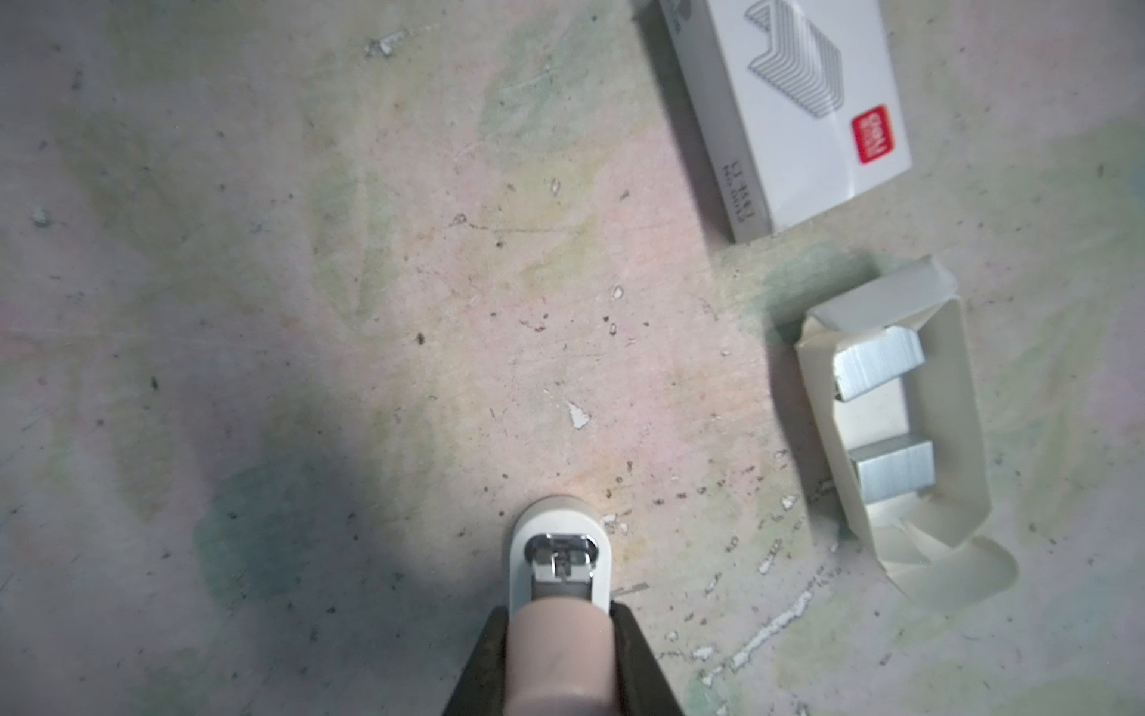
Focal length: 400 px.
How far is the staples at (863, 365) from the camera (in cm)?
9.7
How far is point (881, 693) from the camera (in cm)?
12.9
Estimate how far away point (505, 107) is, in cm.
9.2
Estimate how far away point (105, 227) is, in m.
0.10
